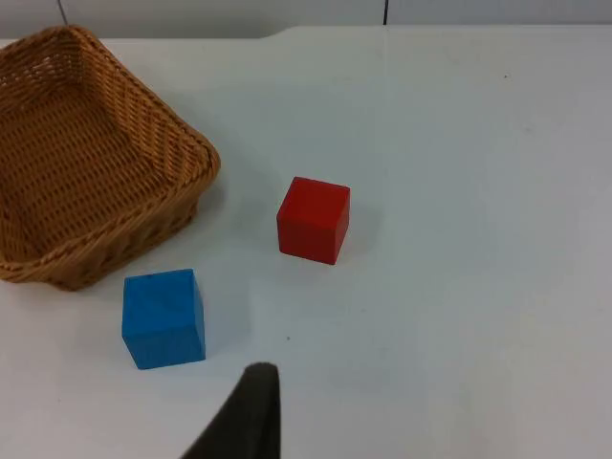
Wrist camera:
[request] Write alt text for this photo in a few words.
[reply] Red and blue cubes beside a woven basket
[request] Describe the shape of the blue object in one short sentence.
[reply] It is shaped like a cube.
[request] i need the depth for the point at 358,285
Report lengths in inches. Answer in JSON.
[reply] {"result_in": 19}
[request] What's the distance to the point at 377,396 from the camera position, in inches? Answer in JSON.
[reply] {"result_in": 16}
[request] Work out how far the red cube near 314,219 is from the camera's viewpoint. Report lengths in inches. Answer in JSON.
[reply] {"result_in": 18}
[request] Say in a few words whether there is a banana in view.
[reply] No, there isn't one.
